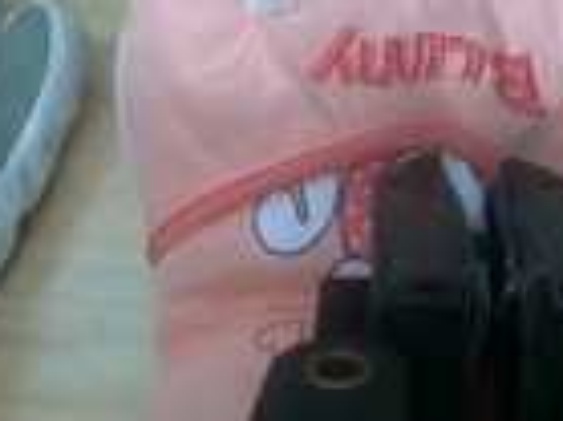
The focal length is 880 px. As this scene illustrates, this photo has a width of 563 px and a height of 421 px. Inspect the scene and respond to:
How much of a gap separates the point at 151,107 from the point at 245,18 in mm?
20

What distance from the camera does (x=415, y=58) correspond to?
0.123m

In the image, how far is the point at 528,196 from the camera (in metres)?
0.097

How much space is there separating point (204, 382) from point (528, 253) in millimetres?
57

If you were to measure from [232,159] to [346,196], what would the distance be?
2.1cm

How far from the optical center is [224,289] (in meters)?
0.130

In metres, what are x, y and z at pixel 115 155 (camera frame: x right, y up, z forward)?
(-0.047, 0.016, 0.259)

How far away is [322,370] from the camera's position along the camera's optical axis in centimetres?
7.5

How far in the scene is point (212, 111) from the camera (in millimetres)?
135

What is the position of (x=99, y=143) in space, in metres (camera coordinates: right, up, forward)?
(-0.052, 0.019, 0.262)

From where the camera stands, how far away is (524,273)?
8.3 centimetres

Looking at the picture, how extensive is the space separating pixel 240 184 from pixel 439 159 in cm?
3.1

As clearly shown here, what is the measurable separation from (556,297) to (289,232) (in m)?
0.056

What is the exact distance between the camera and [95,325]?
233 mm

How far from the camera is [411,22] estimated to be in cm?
12.6

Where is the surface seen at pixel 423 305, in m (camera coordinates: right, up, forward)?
(0.013, -0.009, 0.078)

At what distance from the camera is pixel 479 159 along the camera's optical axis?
119 millimetres
